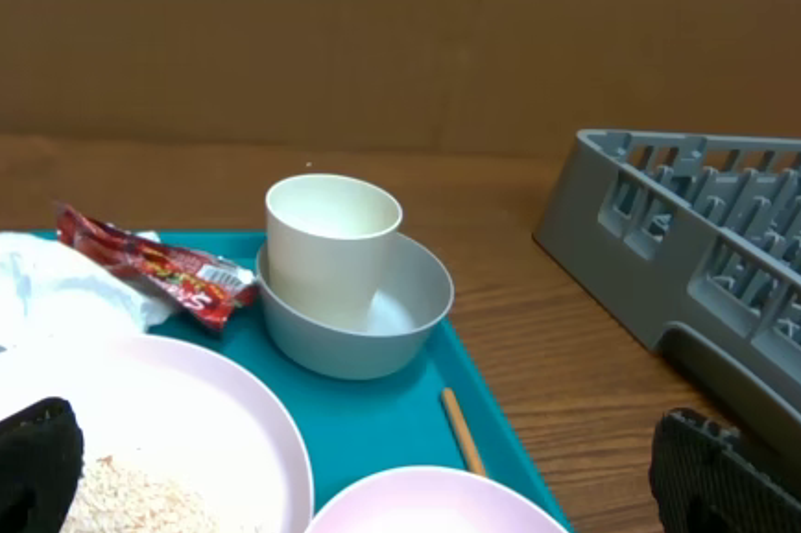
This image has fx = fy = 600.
Before grasping, the arm should get the red snack wrapper into the image centre. Should the camera yaw right or left? Return JSON. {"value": "left"}
If this photo were mirrored left to right, would the red snack wrapper end up on the right half? Return JSON. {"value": "yes"}
If this photo were flipped horizontally, which side would the small plate at (176, 410) be on, right or left? Return JSON. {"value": "right"}
The small plate at (176, 410) would linger in the frame longest under a pan in which direction, left or right? Return JSON. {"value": "left"}
